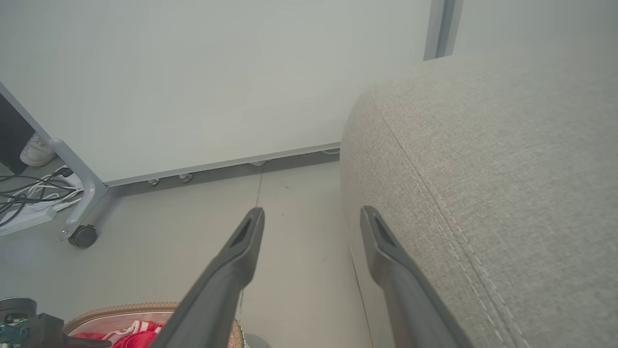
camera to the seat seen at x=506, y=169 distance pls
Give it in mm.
139 mm

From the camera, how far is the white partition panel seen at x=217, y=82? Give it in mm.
541 mm

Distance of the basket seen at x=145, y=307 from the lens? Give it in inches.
12.8 in

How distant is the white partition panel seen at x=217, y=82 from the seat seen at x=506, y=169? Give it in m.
0.573 m

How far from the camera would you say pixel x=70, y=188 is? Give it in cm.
84.2 cm

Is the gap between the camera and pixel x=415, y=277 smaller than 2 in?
no

